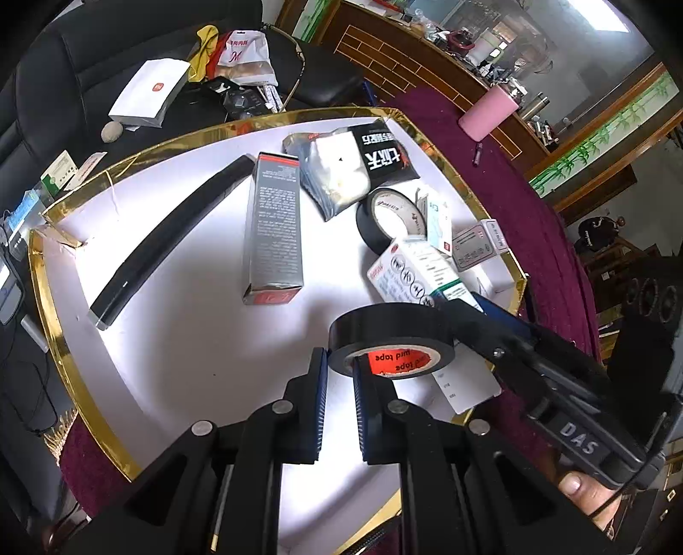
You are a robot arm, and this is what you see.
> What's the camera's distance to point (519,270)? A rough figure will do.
roughly 0.22 m
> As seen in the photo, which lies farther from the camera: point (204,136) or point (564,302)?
point (564,302)
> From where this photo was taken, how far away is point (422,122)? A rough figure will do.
roughly 0.34 m
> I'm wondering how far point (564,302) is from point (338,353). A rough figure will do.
roughly 0.55 m
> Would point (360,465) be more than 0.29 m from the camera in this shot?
no
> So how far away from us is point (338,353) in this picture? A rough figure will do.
roughly 0.11 m
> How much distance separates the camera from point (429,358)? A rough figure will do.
roughly 0.12 m
